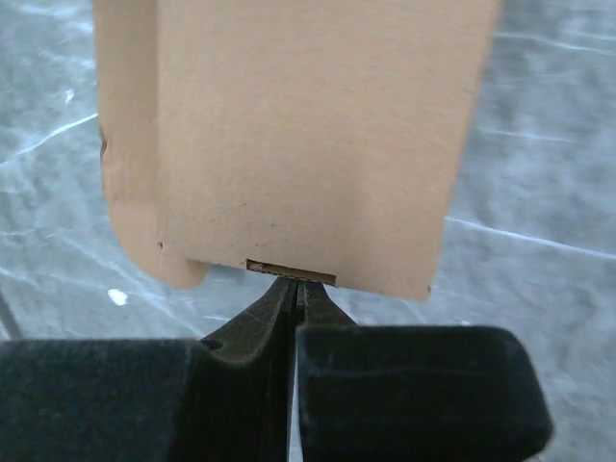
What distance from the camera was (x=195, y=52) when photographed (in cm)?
12.1

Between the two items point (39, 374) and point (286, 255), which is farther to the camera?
point (286, 255)

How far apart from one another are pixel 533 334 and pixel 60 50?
25.0 centimetres

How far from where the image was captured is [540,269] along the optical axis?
166 mm

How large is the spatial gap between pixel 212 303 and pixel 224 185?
90 mm

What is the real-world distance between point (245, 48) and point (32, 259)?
17.4cm

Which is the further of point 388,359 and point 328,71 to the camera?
point 328,71

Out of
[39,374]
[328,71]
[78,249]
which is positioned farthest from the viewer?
[78,249]

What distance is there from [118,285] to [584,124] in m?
0.228

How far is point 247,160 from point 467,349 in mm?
101

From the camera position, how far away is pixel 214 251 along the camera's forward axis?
13.7 centimetres

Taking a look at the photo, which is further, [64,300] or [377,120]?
[64,300]

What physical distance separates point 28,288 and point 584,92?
0.936 feet

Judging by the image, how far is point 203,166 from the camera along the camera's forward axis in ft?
0.421

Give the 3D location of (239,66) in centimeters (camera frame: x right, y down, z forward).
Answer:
(-2.4, -5.1, 11.8)

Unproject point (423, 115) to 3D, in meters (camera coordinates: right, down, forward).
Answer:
(0.034, -0.036, 0.120)

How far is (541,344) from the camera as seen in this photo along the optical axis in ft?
0.585

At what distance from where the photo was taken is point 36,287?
0.687 ft

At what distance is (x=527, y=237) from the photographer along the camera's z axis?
16.2 cm

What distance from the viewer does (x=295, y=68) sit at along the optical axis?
0.374 ft

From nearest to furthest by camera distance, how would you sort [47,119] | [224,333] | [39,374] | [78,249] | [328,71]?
[39,374]
[224,333]
[328,71]
[47,119]
[78,249]

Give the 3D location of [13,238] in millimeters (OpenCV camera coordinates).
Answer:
(-161, 5, 200)

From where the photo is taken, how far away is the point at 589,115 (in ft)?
0.472
